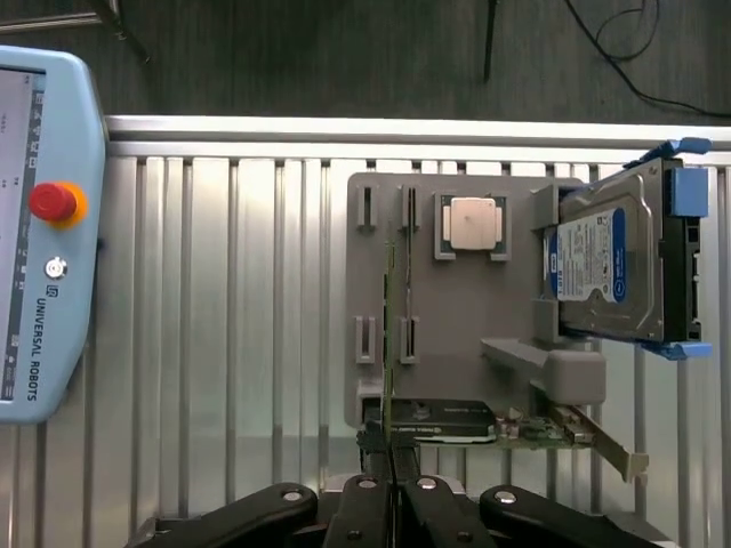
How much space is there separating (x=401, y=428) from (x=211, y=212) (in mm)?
238

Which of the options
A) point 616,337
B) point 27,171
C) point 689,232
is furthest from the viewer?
point 27,171

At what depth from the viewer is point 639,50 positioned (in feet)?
4.300

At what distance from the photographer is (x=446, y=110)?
1.265m

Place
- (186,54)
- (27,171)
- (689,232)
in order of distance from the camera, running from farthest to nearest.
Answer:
(186,54) > (27,171) > (689,232)

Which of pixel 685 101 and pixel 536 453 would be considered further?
pixel 685 101

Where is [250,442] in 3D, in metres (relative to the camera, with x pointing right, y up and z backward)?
(-0.097, -0.139, -0.382)

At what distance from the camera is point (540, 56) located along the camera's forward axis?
129.1 cm

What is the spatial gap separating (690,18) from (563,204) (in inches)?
57.53

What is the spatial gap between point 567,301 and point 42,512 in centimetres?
46.1

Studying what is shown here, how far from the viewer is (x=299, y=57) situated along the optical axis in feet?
4.105

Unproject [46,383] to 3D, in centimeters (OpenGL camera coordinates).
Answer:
(-24.7, -8.1, -34.5)

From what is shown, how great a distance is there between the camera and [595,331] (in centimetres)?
30.3

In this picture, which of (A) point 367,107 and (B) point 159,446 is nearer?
(B) point 159,446

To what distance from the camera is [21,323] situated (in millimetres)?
347

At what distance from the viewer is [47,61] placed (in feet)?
1.165

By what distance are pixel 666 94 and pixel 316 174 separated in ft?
4.537

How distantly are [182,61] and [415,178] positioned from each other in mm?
1135

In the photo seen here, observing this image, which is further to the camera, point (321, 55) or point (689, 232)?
point (321, 55)

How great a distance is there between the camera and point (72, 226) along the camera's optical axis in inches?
13.76

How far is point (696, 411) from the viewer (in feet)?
1.306

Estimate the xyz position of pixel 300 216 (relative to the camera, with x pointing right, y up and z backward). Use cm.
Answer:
(-5.5, 5.5, -39.1)

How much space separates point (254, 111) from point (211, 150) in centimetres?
93.5
